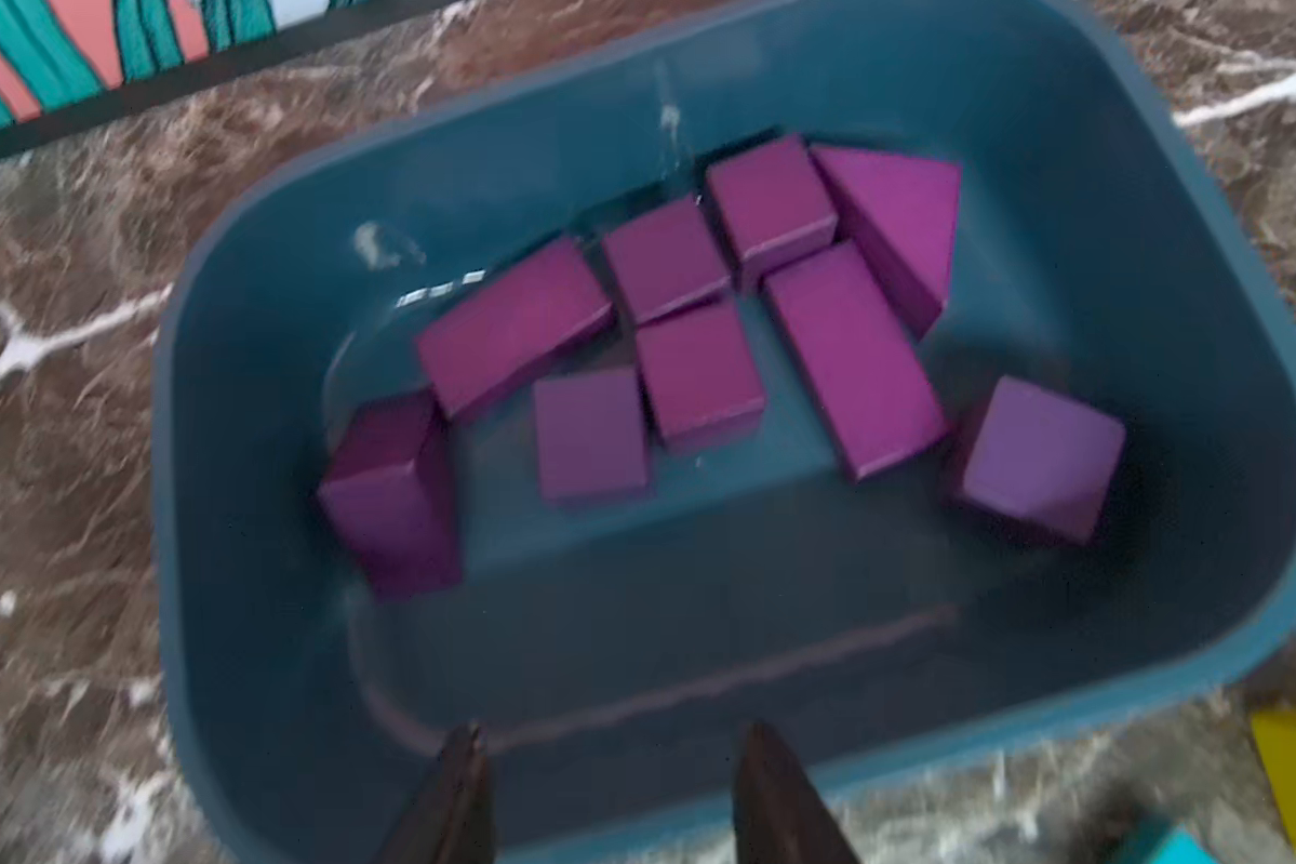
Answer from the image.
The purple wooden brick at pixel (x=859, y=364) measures 3 cm across.
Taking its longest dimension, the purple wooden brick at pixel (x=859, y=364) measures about 6 cm.
